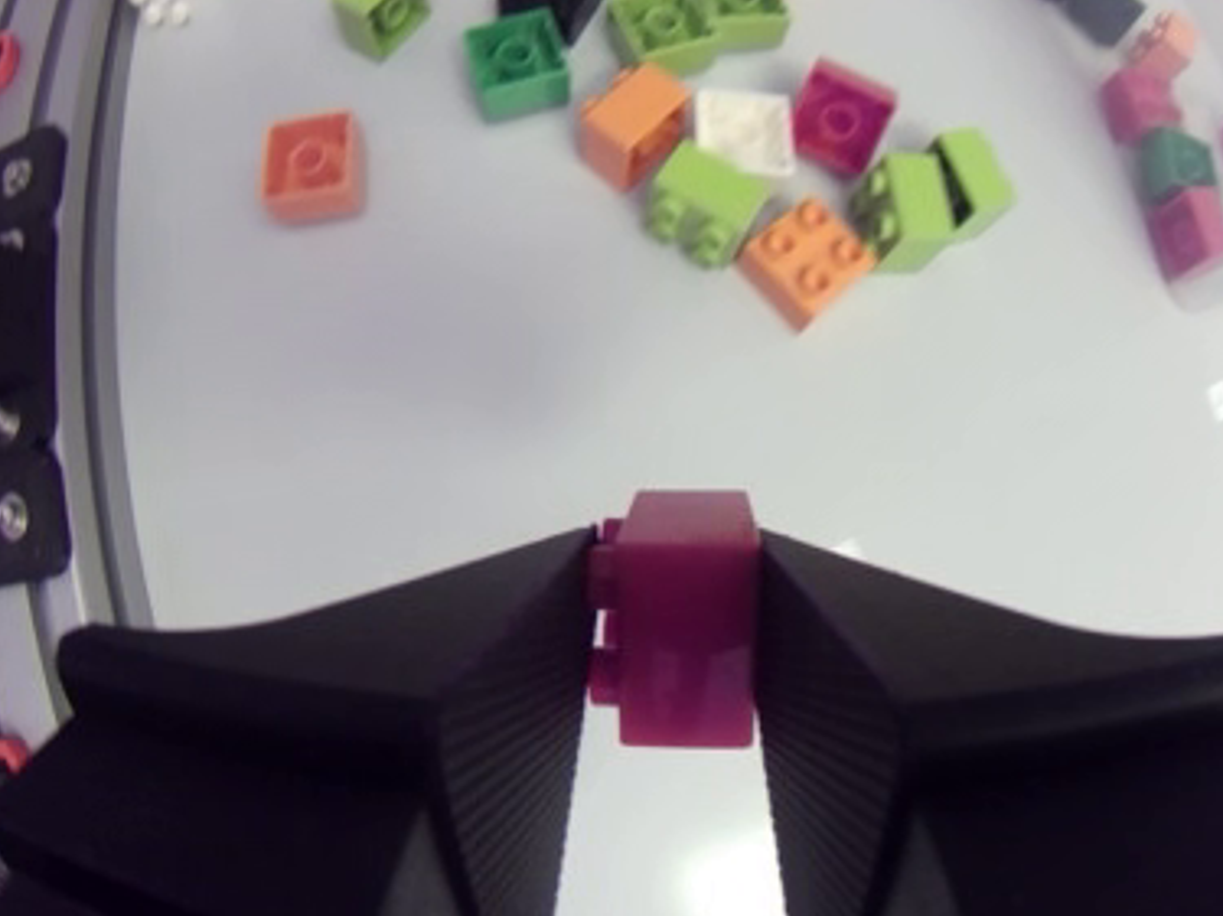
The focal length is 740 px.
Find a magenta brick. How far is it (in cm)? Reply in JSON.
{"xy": [846, 105], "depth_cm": 24.2}
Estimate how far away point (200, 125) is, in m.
0.24
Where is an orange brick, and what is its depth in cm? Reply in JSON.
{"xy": [810, 259], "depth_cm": 23.1}
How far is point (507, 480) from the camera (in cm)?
21.8
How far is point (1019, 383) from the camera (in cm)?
24.9
